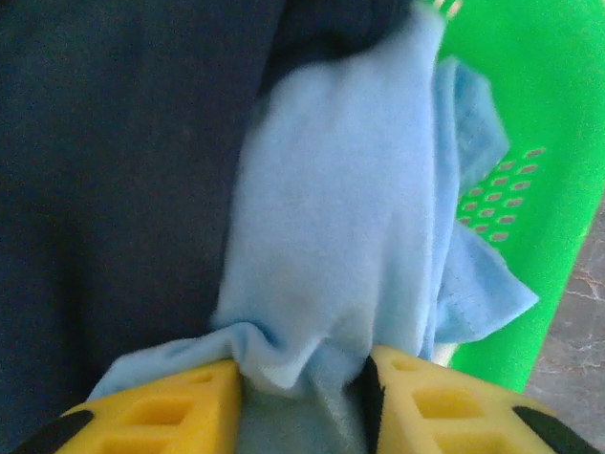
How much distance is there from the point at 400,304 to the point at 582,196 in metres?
0.100

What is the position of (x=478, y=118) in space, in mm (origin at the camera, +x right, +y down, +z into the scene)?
(73, -45, 156)

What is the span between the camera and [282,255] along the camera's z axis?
0.251 ft

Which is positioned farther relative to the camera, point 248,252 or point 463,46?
point 463,46

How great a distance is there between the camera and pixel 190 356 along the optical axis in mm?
79

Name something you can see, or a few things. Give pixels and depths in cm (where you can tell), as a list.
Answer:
- navy t-shirt [110,168]
- light blue t-shirt [340,217]: 7.7 cm

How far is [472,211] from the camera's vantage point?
0.538ft

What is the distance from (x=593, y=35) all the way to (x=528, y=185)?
5.4 centimetres

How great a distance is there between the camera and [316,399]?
0.258 feet

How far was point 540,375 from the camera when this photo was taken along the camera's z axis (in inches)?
8.75

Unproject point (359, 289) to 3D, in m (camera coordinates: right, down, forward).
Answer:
(0.012, 0.013, 0.079)

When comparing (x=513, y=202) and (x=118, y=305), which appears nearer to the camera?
(x=118, y=305)

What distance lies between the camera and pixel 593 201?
134mm

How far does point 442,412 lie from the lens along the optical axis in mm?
71

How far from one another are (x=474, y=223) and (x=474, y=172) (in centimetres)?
2.2

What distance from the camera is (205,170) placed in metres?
0.086
